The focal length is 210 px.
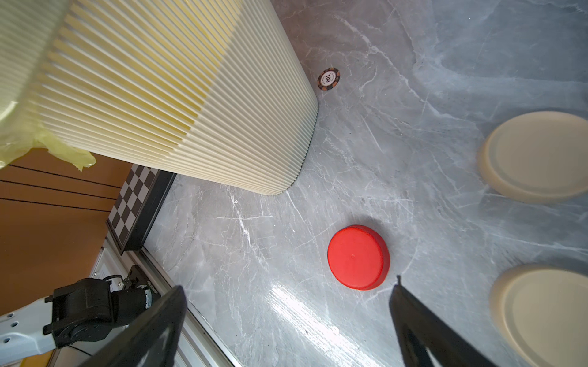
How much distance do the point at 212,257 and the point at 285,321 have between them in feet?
0.59

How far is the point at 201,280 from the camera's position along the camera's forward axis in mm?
394

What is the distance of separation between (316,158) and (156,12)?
251 millimetres

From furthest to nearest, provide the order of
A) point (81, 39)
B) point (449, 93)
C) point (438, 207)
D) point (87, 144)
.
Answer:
1. point (449, 93)
2. point (438, 207)
3. point (87, 144)
4. point (81, 39)

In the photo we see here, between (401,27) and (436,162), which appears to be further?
(401,27)

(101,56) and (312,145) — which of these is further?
(312,145)

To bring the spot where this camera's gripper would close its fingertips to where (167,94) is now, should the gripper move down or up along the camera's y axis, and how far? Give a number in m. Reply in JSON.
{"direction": "up", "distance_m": 0.109}

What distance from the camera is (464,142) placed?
240mm

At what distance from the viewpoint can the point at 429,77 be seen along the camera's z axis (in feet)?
0.91

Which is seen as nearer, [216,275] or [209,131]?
[209,131]

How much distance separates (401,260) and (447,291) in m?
0.05

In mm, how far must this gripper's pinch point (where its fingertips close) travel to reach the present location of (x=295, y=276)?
223

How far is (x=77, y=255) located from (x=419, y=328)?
0.84 meters

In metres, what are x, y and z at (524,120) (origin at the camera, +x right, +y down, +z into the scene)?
(0.235, -0.054, 0.203)

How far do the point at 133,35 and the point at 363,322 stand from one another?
1.072 feet

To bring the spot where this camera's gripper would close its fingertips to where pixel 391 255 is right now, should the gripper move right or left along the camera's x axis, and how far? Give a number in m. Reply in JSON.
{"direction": "right", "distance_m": 0.125}

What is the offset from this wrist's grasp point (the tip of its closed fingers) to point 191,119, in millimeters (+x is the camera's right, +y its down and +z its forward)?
(-81, -97, 77)

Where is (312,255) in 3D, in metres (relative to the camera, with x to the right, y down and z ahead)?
(0.036, 0.103, 0.297)

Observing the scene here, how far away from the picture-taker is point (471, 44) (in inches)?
10.32

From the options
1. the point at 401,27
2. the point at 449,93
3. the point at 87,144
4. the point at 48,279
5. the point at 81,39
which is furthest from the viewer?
the point at 48,279

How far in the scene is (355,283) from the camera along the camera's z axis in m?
0.23

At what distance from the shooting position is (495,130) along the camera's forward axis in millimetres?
213

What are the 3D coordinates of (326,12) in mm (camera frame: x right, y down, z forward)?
(76, -306, 405)

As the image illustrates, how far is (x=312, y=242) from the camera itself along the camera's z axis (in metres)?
0.30

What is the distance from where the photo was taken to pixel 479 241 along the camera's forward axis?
213 millimetres

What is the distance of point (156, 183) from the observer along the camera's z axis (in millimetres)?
501

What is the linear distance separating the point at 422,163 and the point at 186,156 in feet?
0.89
